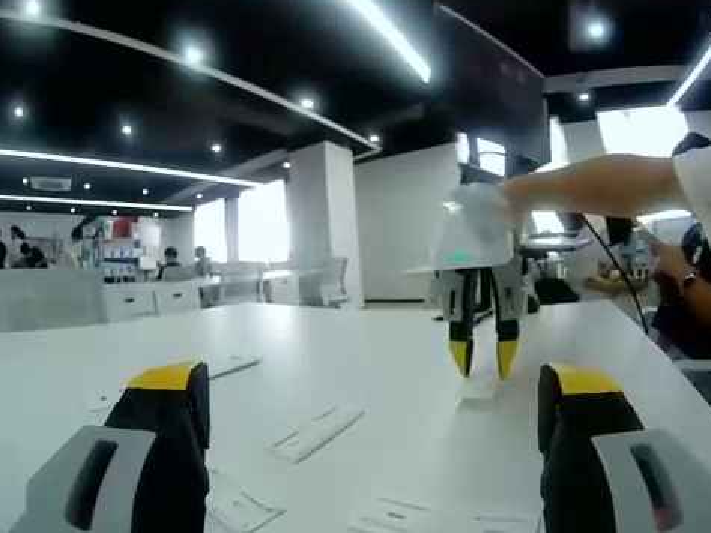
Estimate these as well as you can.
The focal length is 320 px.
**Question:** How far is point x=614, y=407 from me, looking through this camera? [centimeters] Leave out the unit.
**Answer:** 6.2

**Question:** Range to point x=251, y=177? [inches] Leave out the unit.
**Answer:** 213.7

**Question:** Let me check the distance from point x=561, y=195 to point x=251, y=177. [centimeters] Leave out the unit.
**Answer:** 576.0

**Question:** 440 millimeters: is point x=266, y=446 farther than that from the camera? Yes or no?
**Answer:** no

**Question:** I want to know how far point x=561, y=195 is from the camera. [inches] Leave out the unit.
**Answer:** 11.3

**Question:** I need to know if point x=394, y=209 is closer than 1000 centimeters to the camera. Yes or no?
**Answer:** yes

